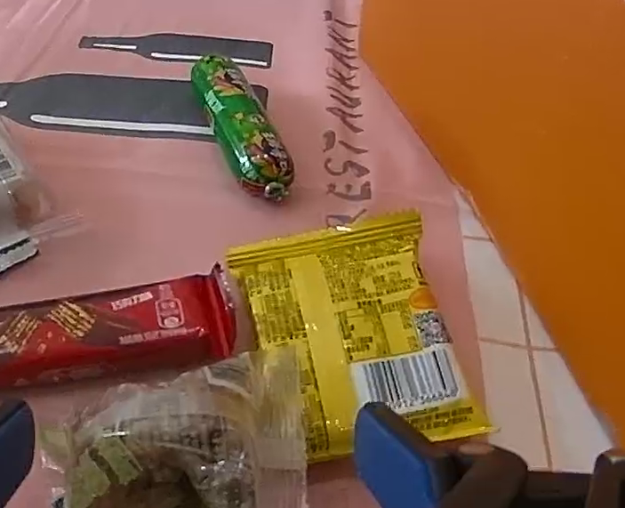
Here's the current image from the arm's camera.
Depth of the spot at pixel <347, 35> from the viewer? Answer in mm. 340mm.
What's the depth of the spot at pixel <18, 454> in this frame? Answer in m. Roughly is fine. 0.11m.
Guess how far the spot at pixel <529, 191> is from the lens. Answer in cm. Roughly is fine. 23cm.
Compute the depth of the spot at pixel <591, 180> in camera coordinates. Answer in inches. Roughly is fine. 8in.
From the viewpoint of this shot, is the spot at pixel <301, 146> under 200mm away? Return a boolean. False
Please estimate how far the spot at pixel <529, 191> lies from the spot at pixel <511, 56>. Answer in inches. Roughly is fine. 2in.
